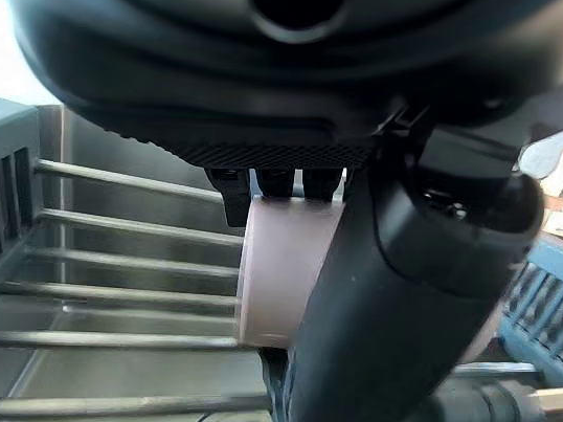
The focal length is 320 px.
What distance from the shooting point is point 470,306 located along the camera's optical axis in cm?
6.1

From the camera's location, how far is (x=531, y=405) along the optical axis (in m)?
0.090

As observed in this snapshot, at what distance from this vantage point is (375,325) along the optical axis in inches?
2.67

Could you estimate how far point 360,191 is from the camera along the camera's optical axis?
0.070 metres

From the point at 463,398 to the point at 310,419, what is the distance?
4.7 cm

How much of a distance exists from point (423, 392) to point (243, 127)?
0.075 m

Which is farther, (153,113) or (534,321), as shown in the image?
(534,321)

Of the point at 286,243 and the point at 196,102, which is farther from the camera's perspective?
the point at 286,243

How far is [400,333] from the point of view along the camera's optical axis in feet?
0.220

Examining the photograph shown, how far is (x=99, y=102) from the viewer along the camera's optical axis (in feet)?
0.190

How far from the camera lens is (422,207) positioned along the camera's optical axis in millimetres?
56

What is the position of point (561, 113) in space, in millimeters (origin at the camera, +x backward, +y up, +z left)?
(-52, 17, -48)

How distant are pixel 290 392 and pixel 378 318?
0.174 feet

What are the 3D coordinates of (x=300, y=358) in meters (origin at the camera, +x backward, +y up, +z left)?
(-0.091, -0.043, -0.006)

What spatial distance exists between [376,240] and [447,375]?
0.040 metres

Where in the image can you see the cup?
(289, 275)

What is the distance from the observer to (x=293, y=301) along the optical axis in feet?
0.412

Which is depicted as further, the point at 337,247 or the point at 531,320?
the point at 531,320
